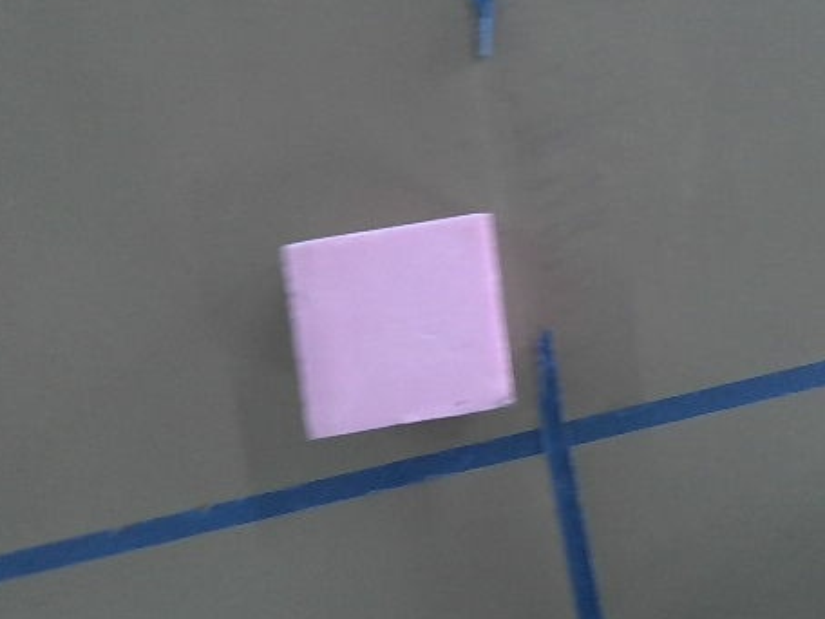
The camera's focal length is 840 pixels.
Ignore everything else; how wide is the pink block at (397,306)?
About 6.3 cm
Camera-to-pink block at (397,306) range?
About 25.2 cm
